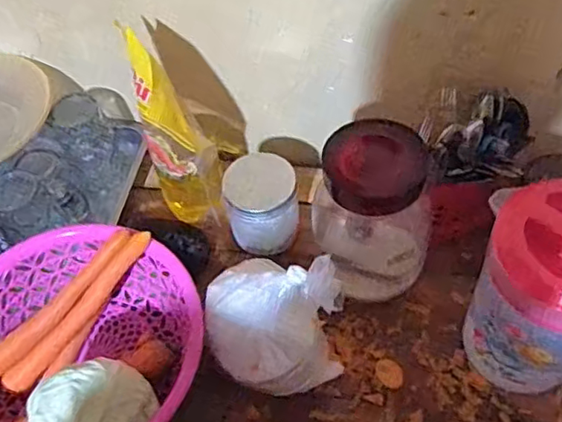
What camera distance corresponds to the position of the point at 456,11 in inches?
25.03

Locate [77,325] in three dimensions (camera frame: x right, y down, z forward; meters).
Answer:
(-0.222, 0.124, 0.647)

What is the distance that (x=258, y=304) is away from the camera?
561 mm

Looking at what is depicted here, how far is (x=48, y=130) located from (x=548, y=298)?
619 millimetres

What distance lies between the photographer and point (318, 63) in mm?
724

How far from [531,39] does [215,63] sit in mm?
374

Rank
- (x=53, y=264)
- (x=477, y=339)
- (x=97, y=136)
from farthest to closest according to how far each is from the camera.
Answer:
(x=97, y=136) → (x=53, y=264) → (x=477, y=339)

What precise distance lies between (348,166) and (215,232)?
24.2 centimetres

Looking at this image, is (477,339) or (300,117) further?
(300,117)

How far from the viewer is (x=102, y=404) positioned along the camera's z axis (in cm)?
53.0

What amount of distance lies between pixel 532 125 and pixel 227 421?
500mm

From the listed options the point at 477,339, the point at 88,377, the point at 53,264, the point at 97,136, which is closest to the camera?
the point at 88,377

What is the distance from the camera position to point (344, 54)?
70.5 cm

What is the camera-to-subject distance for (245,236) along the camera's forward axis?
2.504 feet

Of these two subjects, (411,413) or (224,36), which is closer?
(411,413)

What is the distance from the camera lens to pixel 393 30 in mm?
665

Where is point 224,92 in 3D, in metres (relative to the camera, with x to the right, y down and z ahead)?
(-0.078, -0.163, 0.817)

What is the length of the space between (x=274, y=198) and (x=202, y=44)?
8.50 inches

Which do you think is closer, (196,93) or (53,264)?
(53,264)

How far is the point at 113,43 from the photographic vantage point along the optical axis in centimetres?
78.3

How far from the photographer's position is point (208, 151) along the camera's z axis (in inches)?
27.30

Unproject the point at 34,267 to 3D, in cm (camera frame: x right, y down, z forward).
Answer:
(-27.8, 6.4, 67.1)

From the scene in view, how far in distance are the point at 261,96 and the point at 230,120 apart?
0.084m
